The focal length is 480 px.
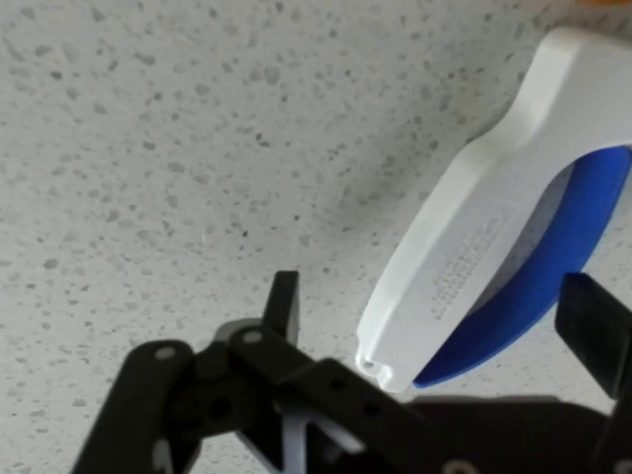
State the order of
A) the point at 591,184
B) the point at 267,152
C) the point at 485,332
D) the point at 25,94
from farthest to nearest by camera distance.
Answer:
the point at 485,332 > the point at 591,184 > the point at 267,152 > the point at 25,94

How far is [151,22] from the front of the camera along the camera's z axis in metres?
0.12

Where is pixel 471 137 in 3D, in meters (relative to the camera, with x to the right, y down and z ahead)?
(0.050, -0.032, 0.152)

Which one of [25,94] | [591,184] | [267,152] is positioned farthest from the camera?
[591,184]

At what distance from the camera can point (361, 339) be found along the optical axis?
0.18 metres

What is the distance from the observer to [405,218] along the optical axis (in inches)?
6.47

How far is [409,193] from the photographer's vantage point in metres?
0.16

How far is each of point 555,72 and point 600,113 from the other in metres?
0.02

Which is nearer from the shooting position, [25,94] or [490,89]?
[25,94]

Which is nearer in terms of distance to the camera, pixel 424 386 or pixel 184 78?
pixel 184 78

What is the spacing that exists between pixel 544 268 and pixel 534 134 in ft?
0.21

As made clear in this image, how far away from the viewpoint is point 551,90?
0.439 feet

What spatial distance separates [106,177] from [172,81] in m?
0.03

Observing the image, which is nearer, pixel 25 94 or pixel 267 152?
pixel 25 94

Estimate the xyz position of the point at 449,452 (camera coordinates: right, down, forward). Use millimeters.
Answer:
(20, 32, 71)

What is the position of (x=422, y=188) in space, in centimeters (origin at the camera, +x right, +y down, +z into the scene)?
(3.5, -1.6, 15.9)

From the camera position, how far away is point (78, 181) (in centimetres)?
13.4

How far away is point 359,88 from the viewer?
136 millimetres

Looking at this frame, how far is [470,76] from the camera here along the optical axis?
14.0cm

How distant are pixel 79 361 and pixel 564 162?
6.78 inches

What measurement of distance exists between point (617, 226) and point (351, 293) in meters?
0.11

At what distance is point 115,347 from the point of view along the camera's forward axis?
169 millimetres

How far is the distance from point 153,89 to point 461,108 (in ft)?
0.29
